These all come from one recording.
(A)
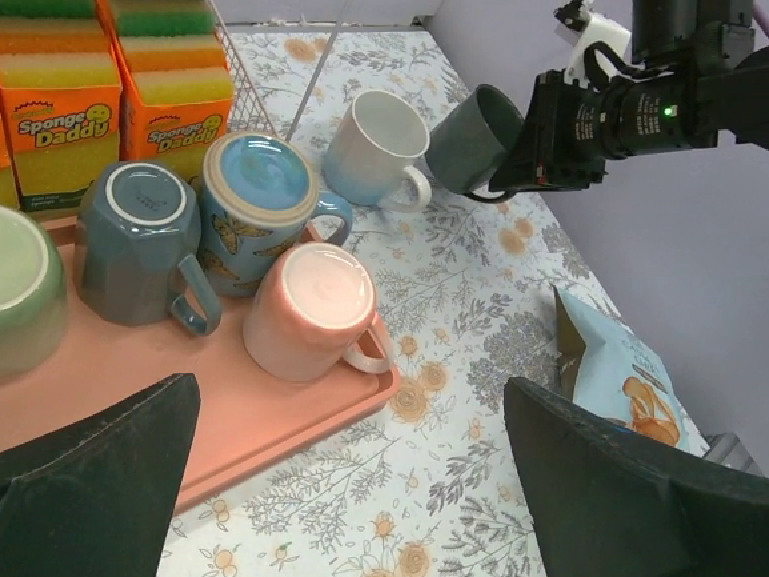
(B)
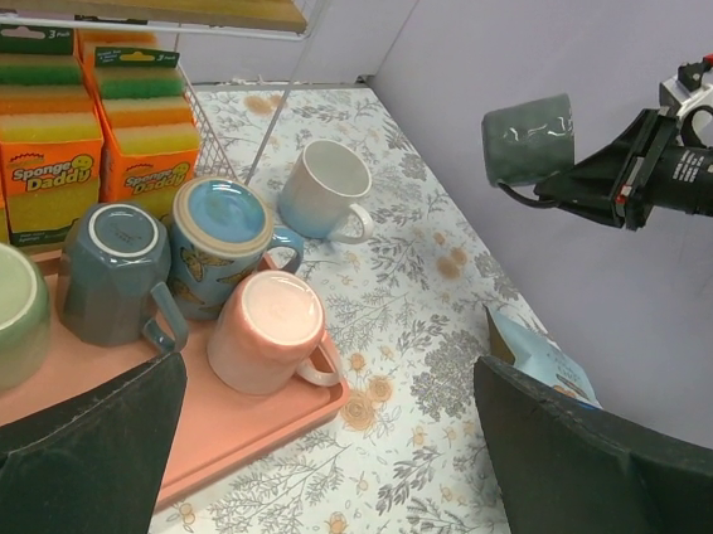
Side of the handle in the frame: left.
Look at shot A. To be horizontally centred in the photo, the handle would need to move right.
